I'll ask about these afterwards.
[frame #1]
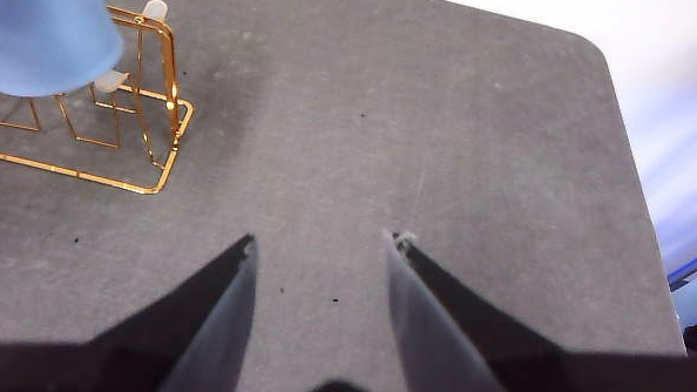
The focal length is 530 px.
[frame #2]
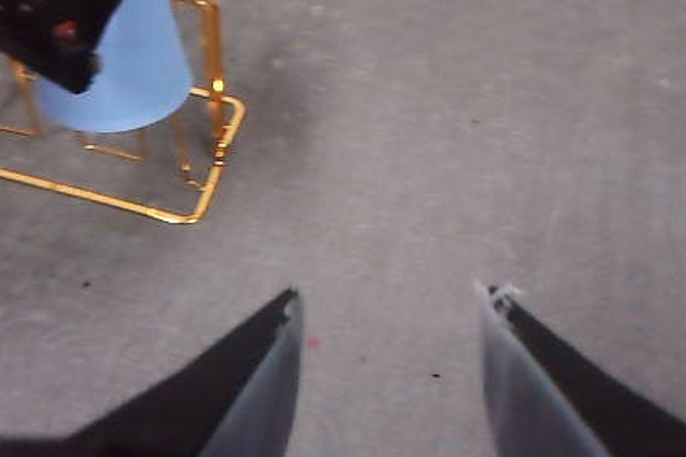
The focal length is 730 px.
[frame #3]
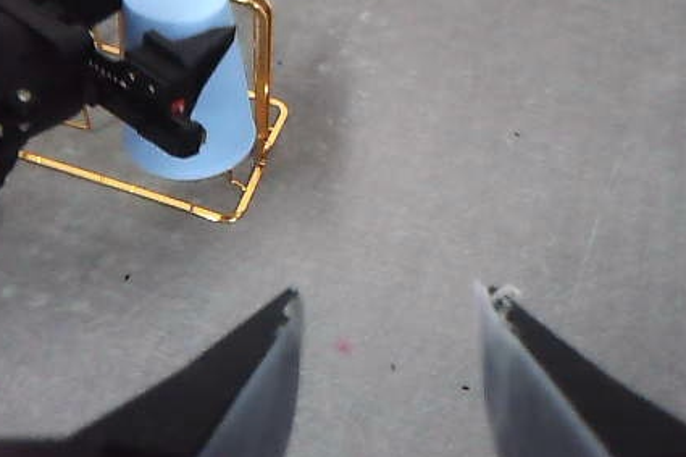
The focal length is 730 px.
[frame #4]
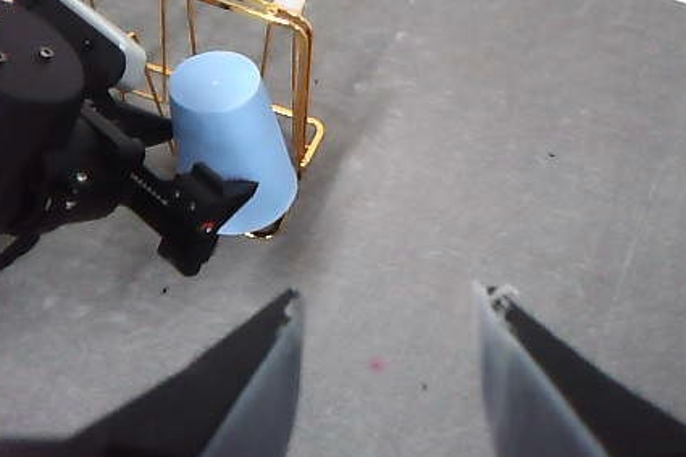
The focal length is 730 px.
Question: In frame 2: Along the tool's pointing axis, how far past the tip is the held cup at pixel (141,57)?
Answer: about 27.2 centimeters

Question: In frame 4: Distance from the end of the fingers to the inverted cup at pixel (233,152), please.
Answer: about 33.7 centimeters

